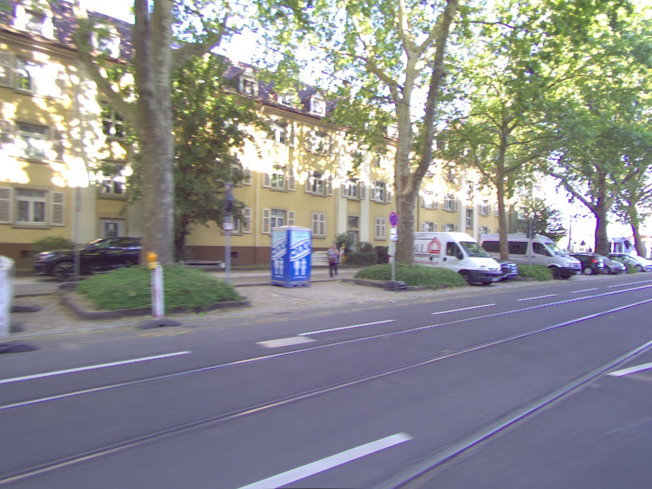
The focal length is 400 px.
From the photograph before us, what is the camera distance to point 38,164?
18.3m

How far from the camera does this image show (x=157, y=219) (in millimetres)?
10341

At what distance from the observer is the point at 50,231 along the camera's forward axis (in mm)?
18673

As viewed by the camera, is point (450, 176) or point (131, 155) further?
point (450, 176)

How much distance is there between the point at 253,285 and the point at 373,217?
19.8 m

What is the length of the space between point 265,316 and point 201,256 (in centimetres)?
1548

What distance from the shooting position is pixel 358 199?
105 feet

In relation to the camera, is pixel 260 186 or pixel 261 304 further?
pixel 260 186

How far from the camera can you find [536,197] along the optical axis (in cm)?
5281

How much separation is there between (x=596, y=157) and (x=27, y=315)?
105ft

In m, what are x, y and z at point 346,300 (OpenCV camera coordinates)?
(0.62, 1.60, 12.06)

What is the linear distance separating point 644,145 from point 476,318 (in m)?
19.1

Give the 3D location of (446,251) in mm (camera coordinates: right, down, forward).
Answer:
(5689, 321, 19107)

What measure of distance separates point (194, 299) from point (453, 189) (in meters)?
36.2

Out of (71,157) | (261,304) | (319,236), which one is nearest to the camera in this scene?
(261,304)

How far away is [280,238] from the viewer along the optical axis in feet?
50.2

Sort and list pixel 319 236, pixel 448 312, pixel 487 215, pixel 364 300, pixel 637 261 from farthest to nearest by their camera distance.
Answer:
1. pixel 487 215
2. pixel 637 261
3. pixel 319 236
4. pixel 364 300
5. pixel 448 312

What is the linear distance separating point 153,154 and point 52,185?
12.1 m

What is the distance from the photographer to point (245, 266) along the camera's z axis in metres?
21.1

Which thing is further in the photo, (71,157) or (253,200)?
(253,200)

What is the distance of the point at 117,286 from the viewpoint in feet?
28.9

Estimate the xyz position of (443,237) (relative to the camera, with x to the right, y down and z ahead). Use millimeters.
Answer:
(5488, -297, 18856)

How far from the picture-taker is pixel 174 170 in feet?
59.8
